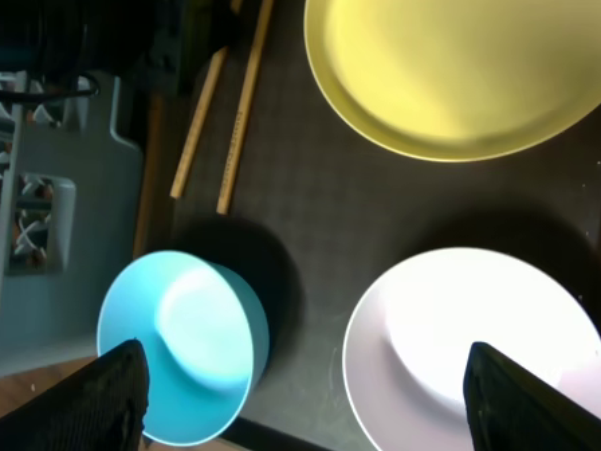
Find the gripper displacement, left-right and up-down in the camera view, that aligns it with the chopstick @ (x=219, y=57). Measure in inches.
left 2.4 and up 1.9
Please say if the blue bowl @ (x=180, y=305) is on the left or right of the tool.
left
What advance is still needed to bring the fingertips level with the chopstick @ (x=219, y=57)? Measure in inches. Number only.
10.4
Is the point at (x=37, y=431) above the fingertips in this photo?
no
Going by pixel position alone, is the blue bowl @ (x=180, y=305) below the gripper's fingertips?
no
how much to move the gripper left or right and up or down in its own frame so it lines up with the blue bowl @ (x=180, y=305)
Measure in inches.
left 3.5 and down 4.6
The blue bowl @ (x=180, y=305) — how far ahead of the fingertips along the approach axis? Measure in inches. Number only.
7.5
